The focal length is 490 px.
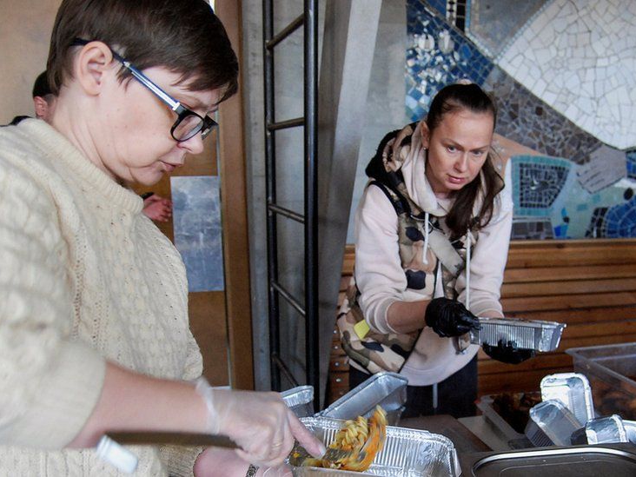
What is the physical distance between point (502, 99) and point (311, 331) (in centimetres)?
192

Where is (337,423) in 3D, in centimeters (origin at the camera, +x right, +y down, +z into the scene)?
(4, 40, 107)

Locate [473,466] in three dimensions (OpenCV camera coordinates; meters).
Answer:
(0.28, 0.41, 0.90)

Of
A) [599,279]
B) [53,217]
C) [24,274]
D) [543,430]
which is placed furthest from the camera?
[599,279]

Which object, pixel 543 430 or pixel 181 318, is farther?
pixel 543 430

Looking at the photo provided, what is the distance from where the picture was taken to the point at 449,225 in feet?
5.89

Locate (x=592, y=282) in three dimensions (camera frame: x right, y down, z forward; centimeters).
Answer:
(179, 29, 328)

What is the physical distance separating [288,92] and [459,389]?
5.50ft

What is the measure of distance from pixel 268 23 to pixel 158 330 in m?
1.92

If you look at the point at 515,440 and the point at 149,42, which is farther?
the point at 515,440

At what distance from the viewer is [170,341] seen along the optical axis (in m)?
0.86

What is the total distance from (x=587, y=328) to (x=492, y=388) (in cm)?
76

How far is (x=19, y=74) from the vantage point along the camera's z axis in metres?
2.35

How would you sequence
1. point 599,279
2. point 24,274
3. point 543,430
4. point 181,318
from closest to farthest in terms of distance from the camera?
1. point 24,274
2. point 181,318
3. point 543,430
4. point 599,279

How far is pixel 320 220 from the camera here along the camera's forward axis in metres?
2.20

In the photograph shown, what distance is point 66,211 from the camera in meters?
0.62

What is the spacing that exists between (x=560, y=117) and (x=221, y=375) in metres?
2.64

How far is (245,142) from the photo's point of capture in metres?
2.71

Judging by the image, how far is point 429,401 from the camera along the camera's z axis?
193 cm

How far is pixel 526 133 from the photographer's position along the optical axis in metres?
3.06

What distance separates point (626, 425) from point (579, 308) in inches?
91.8

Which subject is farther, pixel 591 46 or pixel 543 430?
pixel 591 46

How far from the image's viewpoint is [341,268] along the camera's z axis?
2.28 meters
